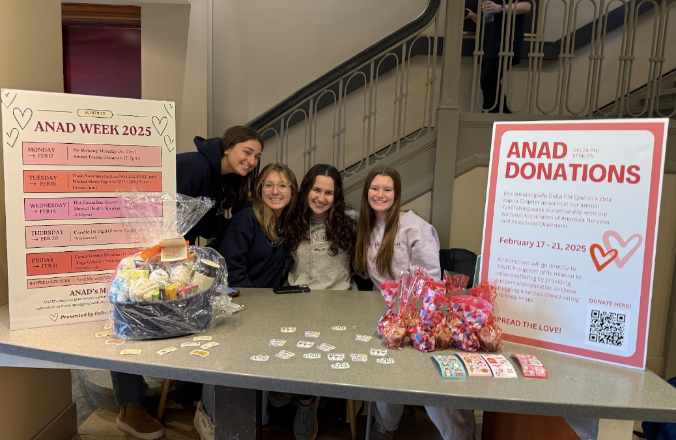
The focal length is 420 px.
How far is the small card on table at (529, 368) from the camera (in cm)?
114.9
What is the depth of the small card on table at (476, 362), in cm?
116.4
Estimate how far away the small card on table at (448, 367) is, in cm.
113.6
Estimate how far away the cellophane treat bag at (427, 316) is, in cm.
127.3
